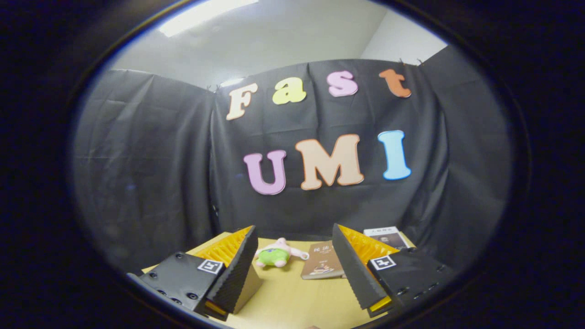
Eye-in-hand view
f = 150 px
The distance between the lens and the brown paperback book at (323,264) is 462 millimetres.
From the white-covered book at (387,236) to the small pink-and-green plush toy at (275,256) it is 478 millimetres.
The straight-line distance between the brown paperback book at (323,264) and the surface at (310,171) is 600 millimetres.
Compared with the small pink-and-green plush toy at (275,256), the surface at (203,169) is farther from the lens by 505 millimetres.
Depth-wise, the surface at (372,73) exceeds the white-covered book at (387,236) by 232 millimetres.
Relative to the camera, the surface at (215,142) sits at a depth of 1103 millimetres.
Behind the surface at (310,76), at a greater camera distance, sits the surface at (211,143), by 212 millimetres.
